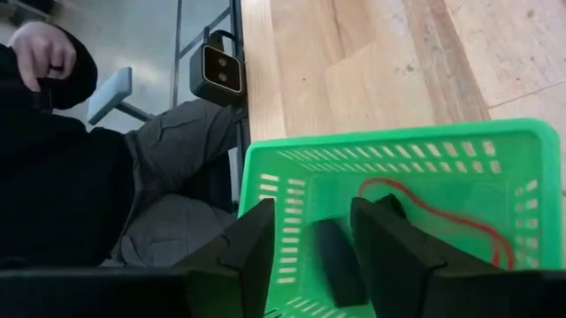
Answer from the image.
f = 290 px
Aligning the TCP with the small dark clip near column 334, row 261 requires a shift to the right.
Aiming the end effector at the small dark clip near column 334, row 261 requires, in the camera image, a move down.
Moving straight along its axis, the tool tip reaches the level of the small dark clip near column 334, row 261 after 0.061 meters.
